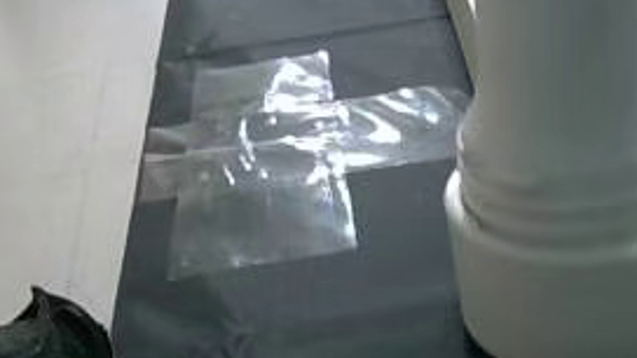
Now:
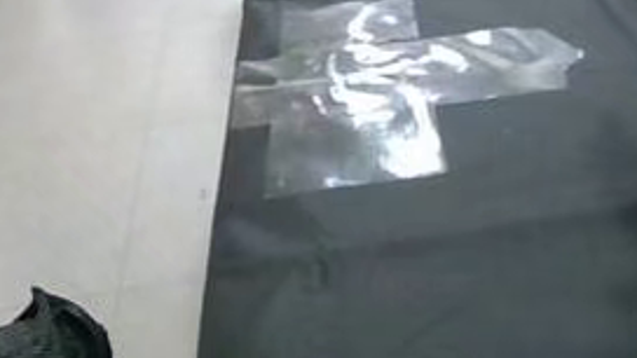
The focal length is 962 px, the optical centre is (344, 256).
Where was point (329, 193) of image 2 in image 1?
[235, 273]
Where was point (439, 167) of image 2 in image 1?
[349, 242]
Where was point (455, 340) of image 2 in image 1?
out of view
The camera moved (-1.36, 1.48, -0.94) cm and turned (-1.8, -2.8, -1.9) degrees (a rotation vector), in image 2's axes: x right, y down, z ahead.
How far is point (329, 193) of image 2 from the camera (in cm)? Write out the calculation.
In image 1: (235, 273)
Lens distortion: small
With the camera's turn undone = (235, 273) rotated by (1.8, 2.8, 1.9) degrees = (282, 240)
Parallax in x = 282 − 329 = -47 px
Pixels from centre = 282 − 344 = -62 px
Depth = (focal length × move right − pixels from centre × move ahead) ÷ parallax = (962 × (-1.36) − (-62) × (-0.94)) ÷ (-47) = (-1308.32 − 58.28) ÷ (-47) = -1366.6 ÷ (-47) = 29.1 cm
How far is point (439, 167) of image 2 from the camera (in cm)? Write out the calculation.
In image 1: (349, 242)
Lens distortion: small
With the camera's turn undone = (349, 242) rotated by (1.8, 2.8, 1.9) degrees = (397, 213)
Parallax in y = 213 − 167 = 46 px
Pixels from centre = 213 − 256 = -43 px
Depth = (focal length × move down − pixels from centre × move ahead) ÷ parallax = (962 × 1.48 − (-43) × (-0.94)) ÷ 46 = (1423.76 − 40.42) ÷ 46 = 1383.34 ÷ 46 = 30.1 cm
